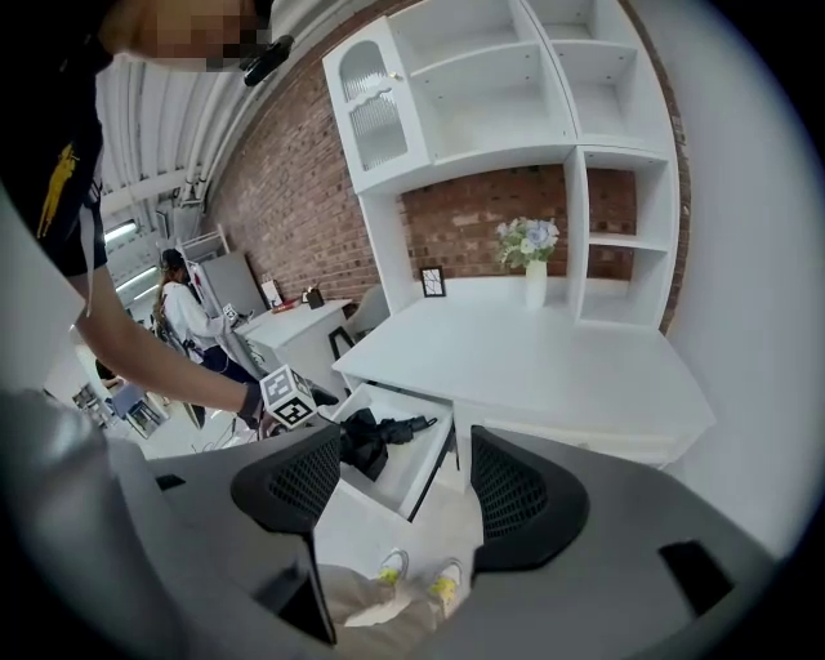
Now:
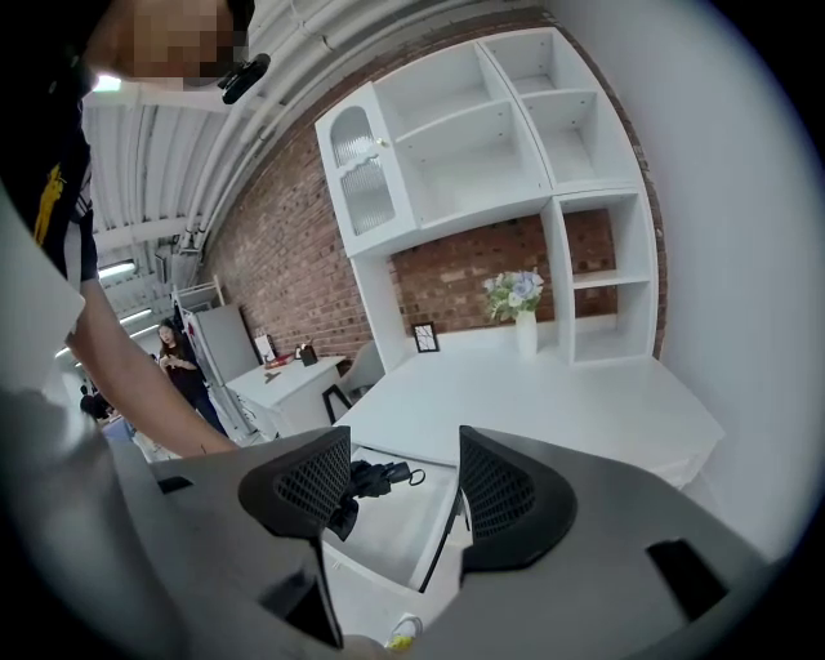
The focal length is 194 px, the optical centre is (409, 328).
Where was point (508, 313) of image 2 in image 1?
[519, 261]
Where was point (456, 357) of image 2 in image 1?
[463, 304]
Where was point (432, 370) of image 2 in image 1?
[437, 316]
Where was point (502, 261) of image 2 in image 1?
[518, 208]
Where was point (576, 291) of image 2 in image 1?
[591, 247]
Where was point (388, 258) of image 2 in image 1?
[398, 197]
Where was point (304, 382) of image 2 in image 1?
[311, 323]
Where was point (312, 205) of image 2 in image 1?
[319, 144]
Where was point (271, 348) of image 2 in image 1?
[278, 293]
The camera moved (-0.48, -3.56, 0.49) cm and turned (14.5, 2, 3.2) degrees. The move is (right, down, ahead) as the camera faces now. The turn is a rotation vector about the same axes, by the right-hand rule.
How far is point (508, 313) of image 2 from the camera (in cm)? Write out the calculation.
Same point in image 1: (519, 261)
Lens distortion: too large to triangulate
Estimated depth ≈ 58.8 cm
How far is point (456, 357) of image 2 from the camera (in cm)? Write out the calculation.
Same point in image 1: (463, 304)
Lens distortion: small
Corrected for the turn = (463, 304) rotated by (-14.5, -2, -3.2) degrees = (456, 351)
Parallax in y = 351 − 357 = -6 px, too small to triangulate
Estimated depth ≈ 80.1 cm
